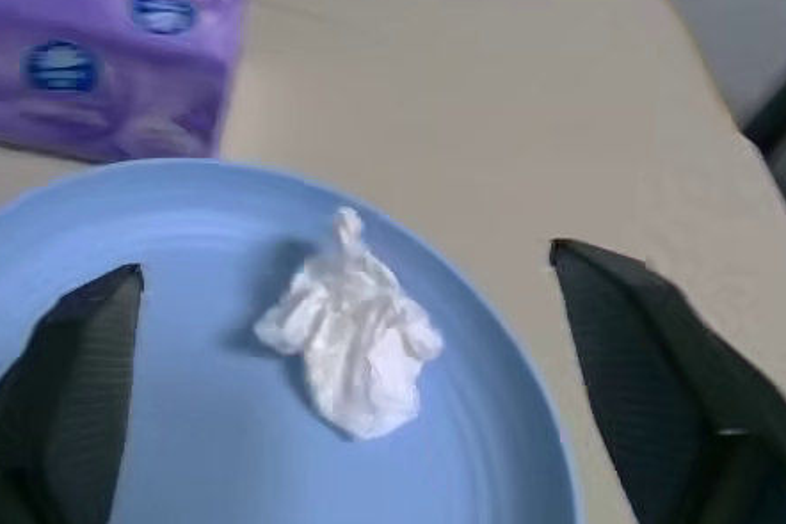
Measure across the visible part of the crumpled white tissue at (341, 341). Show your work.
True size ≈ 4.3 cm
Endpoints: (304, 372), (404, 290)
Size in the image = sqrt((404 - 304)^2 + (372 - 290)^2) = 129 px
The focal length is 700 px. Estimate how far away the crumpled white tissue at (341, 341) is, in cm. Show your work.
Distance from the camera = focal length * true size / size in the image = 700 * 4.3 / 129 = 23.3 cm
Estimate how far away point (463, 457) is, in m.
0.221
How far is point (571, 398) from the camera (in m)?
0.260
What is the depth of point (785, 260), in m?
0.350
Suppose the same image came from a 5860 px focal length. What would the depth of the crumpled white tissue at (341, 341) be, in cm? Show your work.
Distance from the camera = focal length * true size / size in the image = 5860 * 4.3 / 129 = 195.3 cm
